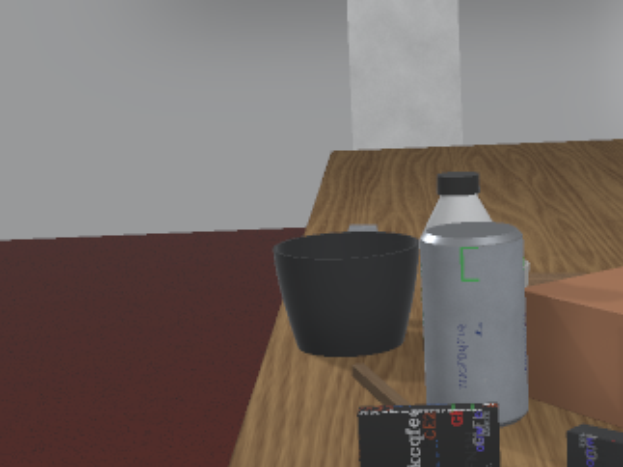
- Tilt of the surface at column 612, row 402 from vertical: 0°
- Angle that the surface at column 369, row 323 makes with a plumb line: 14°
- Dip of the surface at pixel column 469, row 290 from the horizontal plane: 90°
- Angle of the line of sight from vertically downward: 80°
